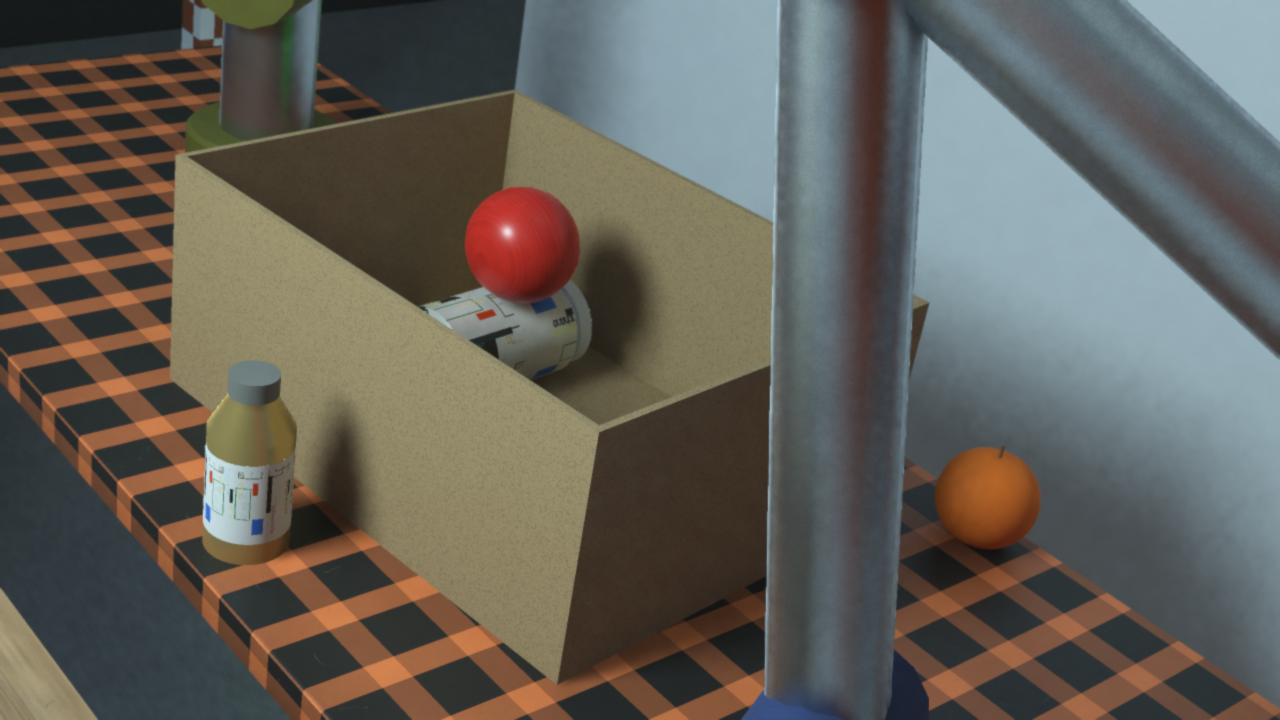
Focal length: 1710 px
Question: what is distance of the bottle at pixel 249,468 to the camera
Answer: 99.7 cm.

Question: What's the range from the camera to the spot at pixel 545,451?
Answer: 93.2 cm.

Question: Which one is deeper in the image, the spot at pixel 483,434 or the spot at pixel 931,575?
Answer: The spot at pixel 931,575.

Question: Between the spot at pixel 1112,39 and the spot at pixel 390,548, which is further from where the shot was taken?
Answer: The spot at pixel 390,548.

